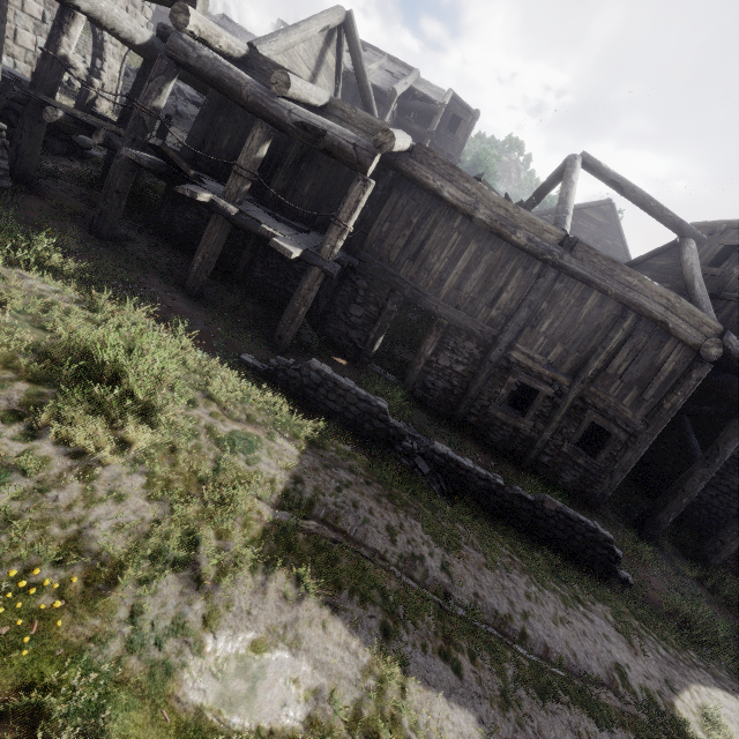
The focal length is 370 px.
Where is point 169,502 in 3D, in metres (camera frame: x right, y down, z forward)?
(-2.18, 1.45, 4.02)

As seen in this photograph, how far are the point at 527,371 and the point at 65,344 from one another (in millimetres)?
9997

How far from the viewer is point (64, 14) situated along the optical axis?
7320 mm

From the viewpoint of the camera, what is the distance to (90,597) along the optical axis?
302cm

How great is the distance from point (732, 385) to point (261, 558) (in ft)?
43.7

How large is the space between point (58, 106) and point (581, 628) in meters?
13.9

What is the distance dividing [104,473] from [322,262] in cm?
552

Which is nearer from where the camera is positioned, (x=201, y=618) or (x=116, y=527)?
(x=201, y=618)

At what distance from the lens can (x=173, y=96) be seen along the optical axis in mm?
21266

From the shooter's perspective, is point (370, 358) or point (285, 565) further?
point (370, 358)

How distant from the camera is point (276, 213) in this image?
9.17m

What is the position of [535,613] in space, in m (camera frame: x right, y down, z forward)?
(2.57, 3.79, 5.73)

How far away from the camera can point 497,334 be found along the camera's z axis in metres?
9.98

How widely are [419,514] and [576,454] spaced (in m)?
6.95

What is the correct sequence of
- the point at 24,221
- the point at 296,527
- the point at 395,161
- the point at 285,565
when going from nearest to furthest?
the point at 285,565 → the point at 296,527 → the point at 24,221 → the point at 395,161

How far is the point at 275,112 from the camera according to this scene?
7133 millimetres

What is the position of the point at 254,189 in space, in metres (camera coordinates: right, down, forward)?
(-3.04, -4.76, 9.79)

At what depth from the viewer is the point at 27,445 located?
12.1 ft

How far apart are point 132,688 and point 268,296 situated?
29.6ft

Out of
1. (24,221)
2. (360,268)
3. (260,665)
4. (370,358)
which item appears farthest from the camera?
(370,358)

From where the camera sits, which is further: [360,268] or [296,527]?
[360,268]

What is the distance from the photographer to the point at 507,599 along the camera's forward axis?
566 cm

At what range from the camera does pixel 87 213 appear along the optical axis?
8.95 metres
